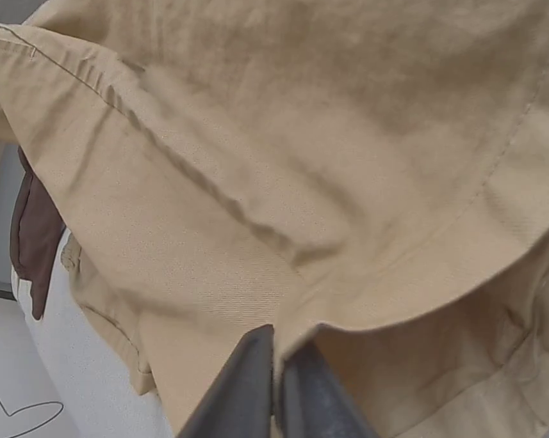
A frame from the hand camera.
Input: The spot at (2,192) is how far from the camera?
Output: Roughly 75.9 cm from the viewpoint.
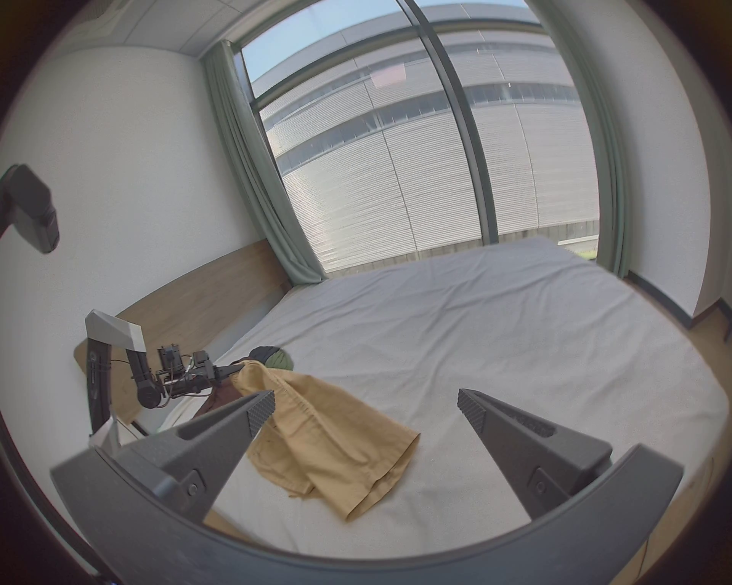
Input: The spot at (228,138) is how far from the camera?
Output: Roughly 109.3 cm from the viewpoint.
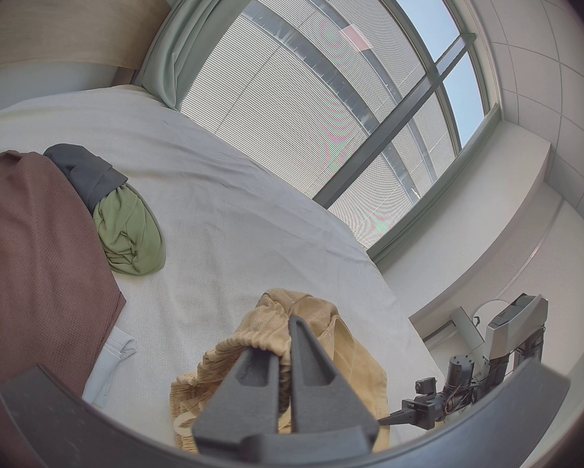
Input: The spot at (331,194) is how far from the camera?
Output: Roughly 146.0 cm from the viewpoint.
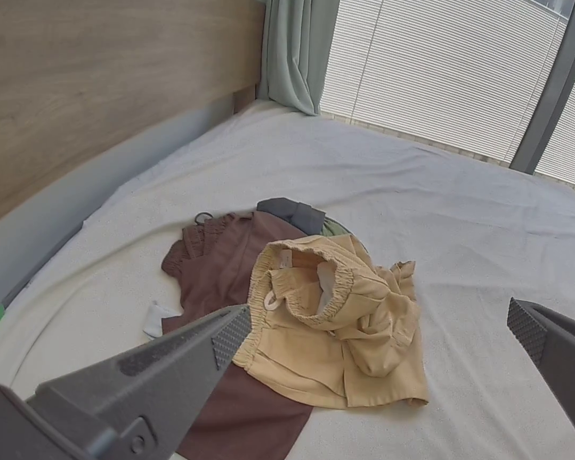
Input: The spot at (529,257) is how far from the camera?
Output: Roughly 60.3 cm from the viewpoint.
